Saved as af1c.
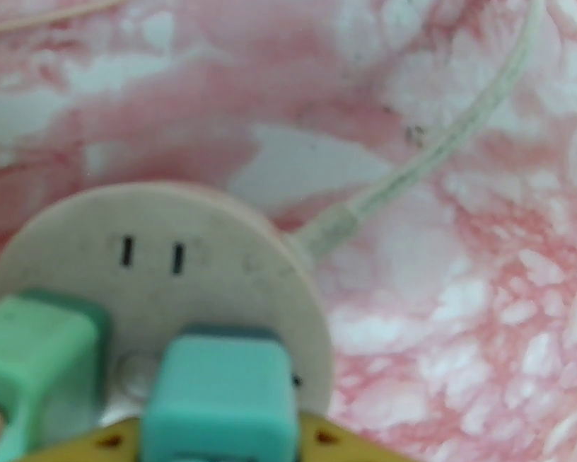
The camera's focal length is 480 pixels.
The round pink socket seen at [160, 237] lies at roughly 4.3 inches from the camera.
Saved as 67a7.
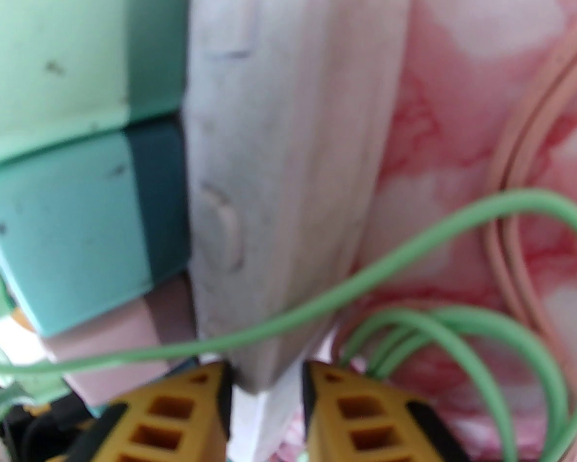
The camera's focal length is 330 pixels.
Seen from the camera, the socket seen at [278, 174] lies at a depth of 1.9 inches.
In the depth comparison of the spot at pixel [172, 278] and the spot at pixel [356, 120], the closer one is the spot at pixel [356, 120].
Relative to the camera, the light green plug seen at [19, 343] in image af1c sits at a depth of 3.3 inches.
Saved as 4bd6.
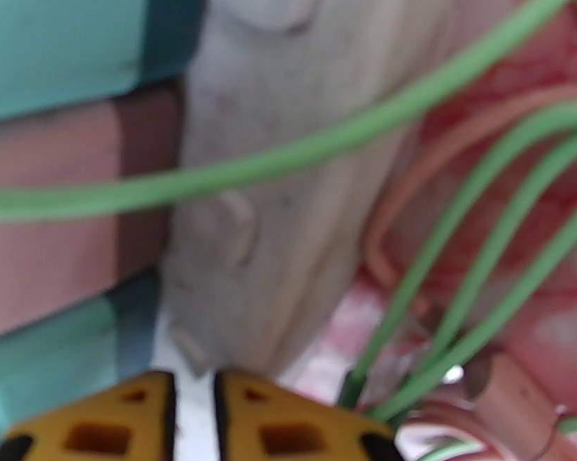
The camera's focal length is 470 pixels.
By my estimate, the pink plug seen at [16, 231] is 2.2 inches from the camera.
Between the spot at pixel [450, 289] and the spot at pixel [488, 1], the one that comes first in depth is the spot at pixel [488, 1].
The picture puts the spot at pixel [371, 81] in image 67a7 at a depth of 1.9 inches.
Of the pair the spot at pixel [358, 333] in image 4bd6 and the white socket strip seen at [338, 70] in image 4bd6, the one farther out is the spot at pixel [358, 333] in image 4bd6.
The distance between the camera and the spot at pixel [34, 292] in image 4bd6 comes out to 2.6 inches.
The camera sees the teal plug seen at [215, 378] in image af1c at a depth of 3.1 inches.
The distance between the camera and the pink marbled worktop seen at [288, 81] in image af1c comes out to 6.0 inches.
